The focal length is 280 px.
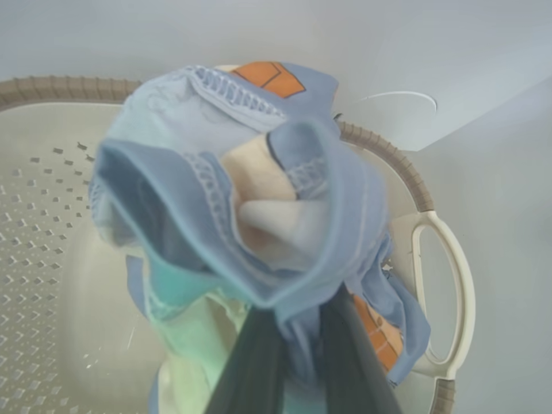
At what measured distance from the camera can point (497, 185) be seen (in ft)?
1.286

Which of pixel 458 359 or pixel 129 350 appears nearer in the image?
pixel 458 359

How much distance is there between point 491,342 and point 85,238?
0.453 metres

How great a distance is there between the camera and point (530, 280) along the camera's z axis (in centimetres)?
36.3

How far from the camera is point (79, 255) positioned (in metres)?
0.227

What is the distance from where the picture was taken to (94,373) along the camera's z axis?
22.9 centimetres

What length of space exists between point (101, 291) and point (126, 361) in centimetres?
6.4

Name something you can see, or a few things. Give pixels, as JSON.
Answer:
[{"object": "basket", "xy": [398, 167]}, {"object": "clothes", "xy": [243, 190]}]

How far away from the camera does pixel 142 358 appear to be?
0.255m

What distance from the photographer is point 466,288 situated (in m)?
0.184

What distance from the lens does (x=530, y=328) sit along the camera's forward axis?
1.130ft

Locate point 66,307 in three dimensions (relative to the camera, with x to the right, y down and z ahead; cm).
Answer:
(-15.0, 7.2, 21.9)

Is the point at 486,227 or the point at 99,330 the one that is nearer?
the point at 99,330

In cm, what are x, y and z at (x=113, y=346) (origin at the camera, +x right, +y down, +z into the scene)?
(-13.0, 11.3, 24.3)

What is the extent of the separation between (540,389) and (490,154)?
1.094ft

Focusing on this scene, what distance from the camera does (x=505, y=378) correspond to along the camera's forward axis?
1.050ft

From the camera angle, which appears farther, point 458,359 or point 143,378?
point 143,378

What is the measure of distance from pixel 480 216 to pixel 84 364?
0.471 meters
